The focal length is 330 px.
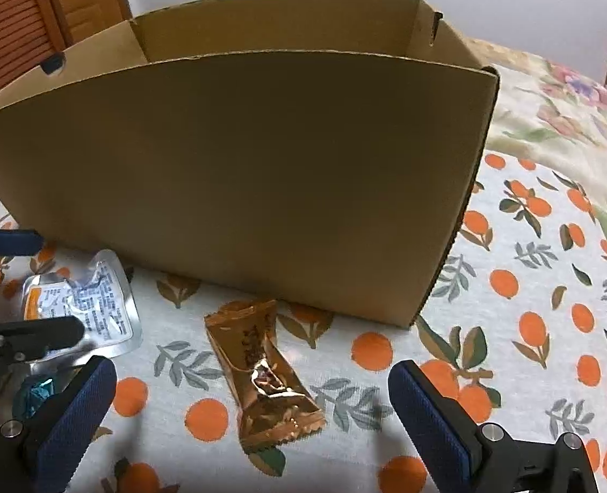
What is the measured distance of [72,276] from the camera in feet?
0.60

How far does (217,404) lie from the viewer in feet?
0.44

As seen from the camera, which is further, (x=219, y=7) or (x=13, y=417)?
(x=219, y=7)

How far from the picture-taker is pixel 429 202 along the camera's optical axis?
0.316 feet

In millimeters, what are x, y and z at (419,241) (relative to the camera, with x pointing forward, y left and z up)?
(109, -40, 2)

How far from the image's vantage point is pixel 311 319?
0.16 m

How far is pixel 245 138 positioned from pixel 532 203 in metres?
0.24

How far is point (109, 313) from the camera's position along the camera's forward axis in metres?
0.16

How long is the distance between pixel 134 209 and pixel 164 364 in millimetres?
78

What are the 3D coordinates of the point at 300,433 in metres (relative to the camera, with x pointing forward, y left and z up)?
(0.118, -0.001, -0.074)

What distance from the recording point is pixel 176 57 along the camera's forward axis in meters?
0.30

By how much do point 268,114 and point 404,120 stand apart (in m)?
0.04

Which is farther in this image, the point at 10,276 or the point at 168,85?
the point at 10,276

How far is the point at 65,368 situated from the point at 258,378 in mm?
111

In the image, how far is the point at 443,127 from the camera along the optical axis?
0.251ft

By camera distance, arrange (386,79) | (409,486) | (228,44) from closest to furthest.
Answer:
(386,79), (409,486), (228,44)

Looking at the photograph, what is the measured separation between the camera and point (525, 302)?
0.532 ft

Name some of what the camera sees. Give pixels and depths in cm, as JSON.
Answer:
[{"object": "gold snack packet", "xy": [267, 371], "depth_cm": 13.0}, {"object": "patterned cloth", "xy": [530, 295], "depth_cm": 16.5}, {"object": "open cardboard box", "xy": [229, 188], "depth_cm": 11.3}]
